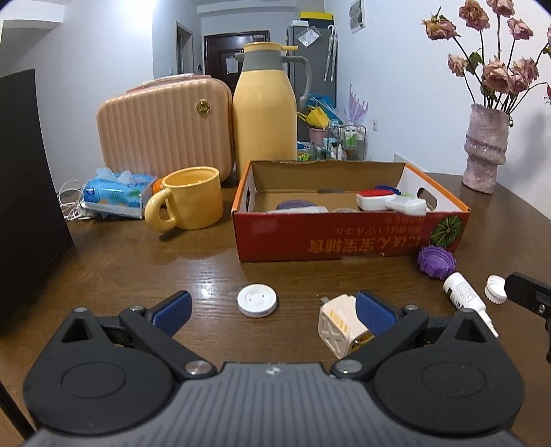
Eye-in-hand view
> which is deeper the spot at pixel (167,43) or the spot at pixel (394,231)
The spot at pixel (167,43)
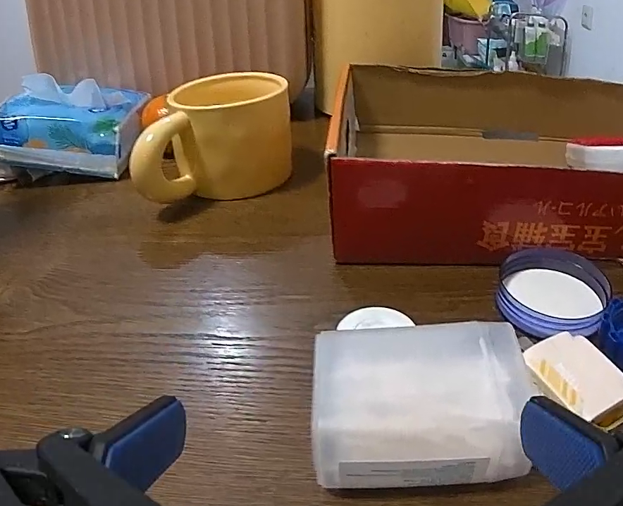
> which is deeper the spot at pixel (504,39) or the spot at pixel (163,306)
The spot at pixel (504,39)
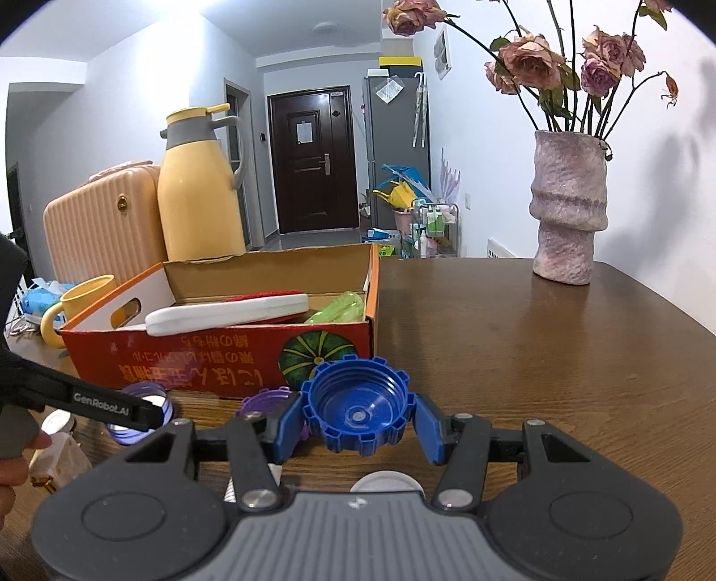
> which is deeper the spot at pixel (388,113) or the spot at pixel (478,486)
The spot at pixel (388,113)
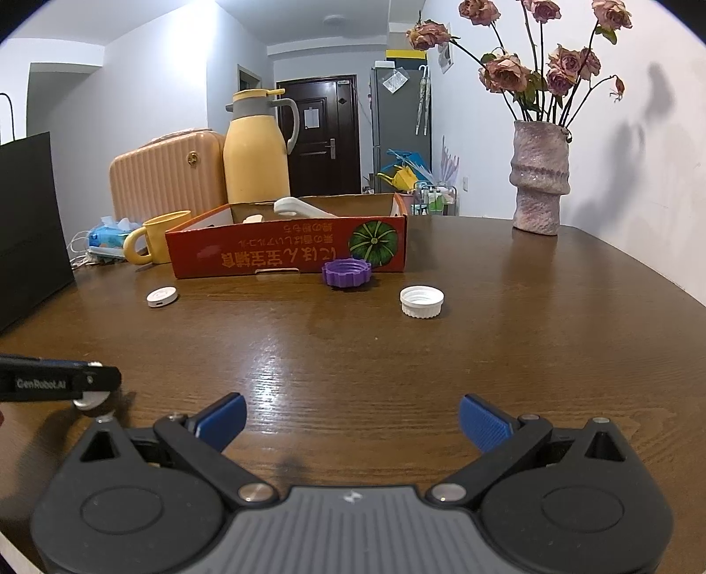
> which is deeper the spot at pixel (493,90) or the spot at pixel (178,236)
The spot at pixel (493,90)
